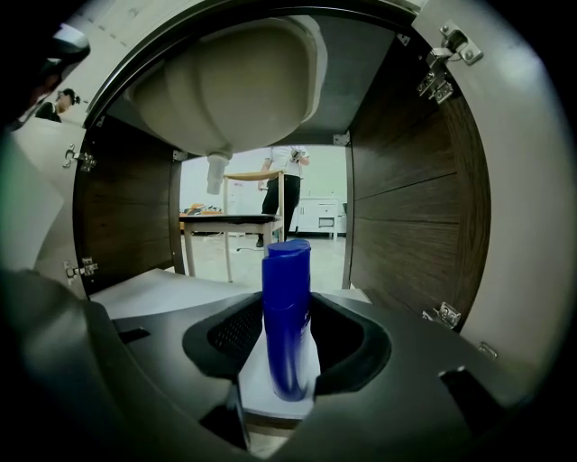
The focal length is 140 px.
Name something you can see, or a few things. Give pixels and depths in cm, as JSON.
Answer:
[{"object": "blue bottle", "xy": [287, 308], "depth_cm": 8.1}]

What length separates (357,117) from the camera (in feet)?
1.056

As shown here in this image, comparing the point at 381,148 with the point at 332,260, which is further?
the point at 332,260

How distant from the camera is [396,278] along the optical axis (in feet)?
0.667

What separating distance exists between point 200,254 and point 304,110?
1642mm

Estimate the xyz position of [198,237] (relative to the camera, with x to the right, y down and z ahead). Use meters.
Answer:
(-1.821, 0.183, 2.450)

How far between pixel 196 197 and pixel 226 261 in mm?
3302

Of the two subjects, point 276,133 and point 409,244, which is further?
point 276,133

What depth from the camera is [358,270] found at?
1.227 ft

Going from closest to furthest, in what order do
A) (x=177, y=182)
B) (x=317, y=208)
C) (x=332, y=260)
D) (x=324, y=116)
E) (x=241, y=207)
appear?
(x=324, y=116) < (x=177, y=182) < (x=332, y=260) < (x=317, y=208) < (x=241, y=207)

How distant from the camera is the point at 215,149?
0.272 meters

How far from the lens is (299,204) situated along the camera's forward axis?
235.3 centimetres

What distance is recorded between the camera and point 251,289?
1.132 ft

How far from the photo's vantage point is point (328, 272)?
1.054 meters

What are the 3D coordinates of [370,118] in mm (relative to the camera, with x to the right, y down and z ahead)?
(202, -272, 252)

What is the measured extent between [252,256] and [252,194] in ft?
6.609

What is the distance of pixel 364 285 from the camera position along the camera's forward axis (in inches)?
12.75

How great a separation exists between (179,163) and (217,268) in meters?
0.845
